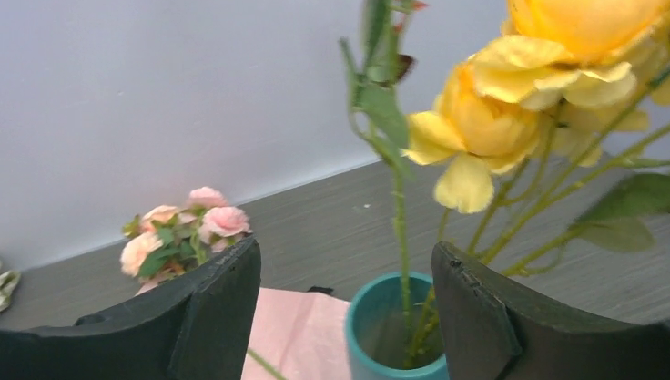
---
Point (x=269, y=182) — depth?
721 millimetres.

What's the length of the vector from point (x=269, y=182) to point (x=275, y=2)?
298 millimetres.

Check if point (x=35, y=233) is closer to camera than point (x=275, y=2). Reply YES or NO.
NO.

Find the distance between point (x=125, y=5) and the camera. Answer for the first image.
527 millimetres.

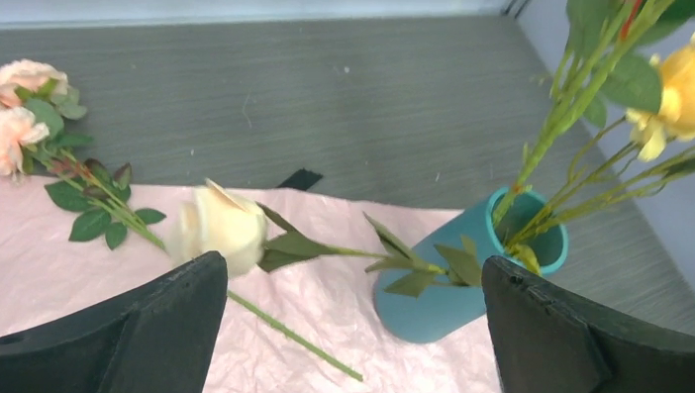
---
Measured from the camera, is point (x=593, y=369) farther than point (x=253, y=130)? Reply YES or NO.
NO.

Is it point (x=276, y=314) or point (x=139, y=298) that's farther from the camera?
Point (x=276, y=314).

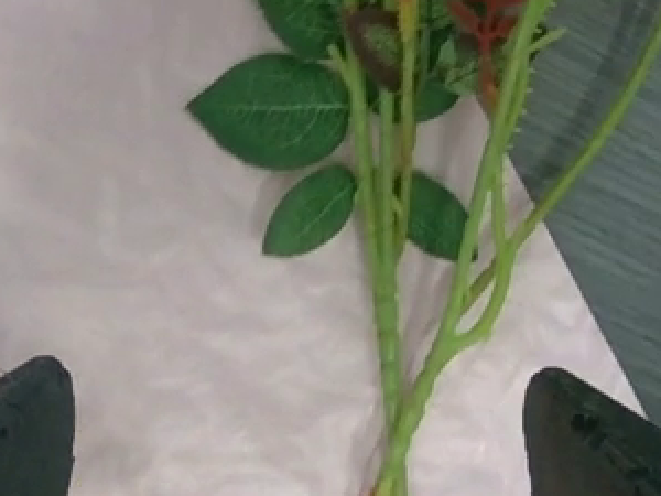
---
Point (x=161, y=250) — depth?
263 millimetres.

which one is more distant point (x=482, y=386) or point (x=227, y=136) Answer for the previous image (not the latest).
Point (x=227, y=136).

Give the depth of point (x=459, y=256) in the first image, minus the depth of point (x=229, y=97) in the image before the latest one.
-446 millimetres.

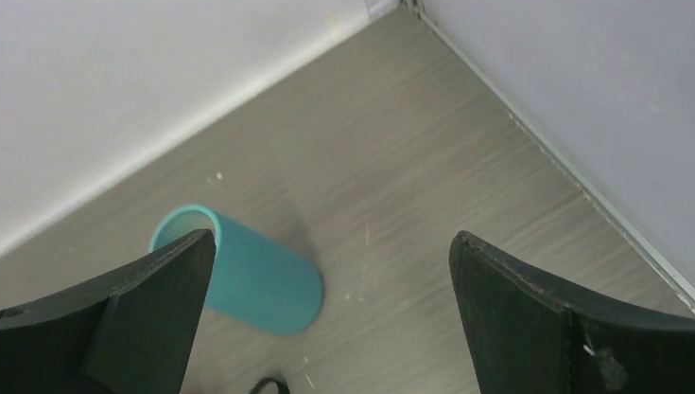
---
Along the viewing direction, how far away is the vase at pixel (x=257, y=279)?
372 millimetres.

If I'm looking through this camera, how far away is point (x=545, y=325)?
83 millimetres.

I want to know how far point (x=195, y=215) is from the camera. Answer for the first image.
641 millimetres.

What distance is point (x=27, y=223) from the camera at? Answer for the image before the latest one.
258 millimetres.

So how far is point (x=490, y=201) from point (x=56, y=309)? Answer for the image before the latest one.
125 millimetres.

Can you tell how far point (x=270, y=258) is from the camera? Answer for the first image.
590 millimetres.

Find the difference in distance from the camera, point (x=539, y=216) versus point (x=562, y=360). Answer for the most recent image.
395 millimetres.

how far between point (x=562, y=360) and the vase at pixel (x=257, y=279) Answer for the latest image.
322 millimetres.

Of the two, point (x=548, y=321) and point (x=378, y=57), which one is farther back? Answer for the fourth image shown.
Point (x=378, y=57).

